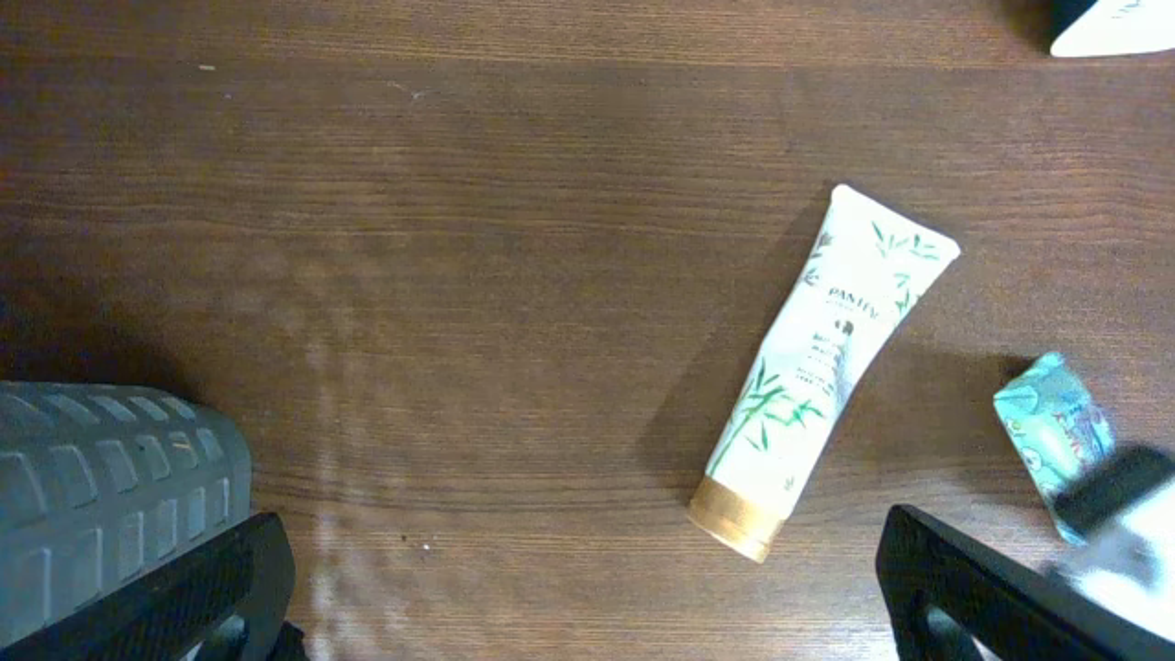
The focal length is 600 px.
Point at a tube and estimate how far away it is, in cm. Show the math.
Pixel: (878, 257)
Opposite edges: (731, 546), (899, 216)
Apparent size = √((899 − 731)² + (546 − 216)²) = 370 px
Real size ≈ 21.2 cm
Depth = focal length × real size ÷ apparent size = 600 × 21.2 ÷ 370 = 34.4 cm
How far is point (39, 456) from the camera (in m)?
0.195
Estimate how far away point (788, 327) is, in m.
0.340
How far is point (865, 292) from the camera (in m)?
0.328
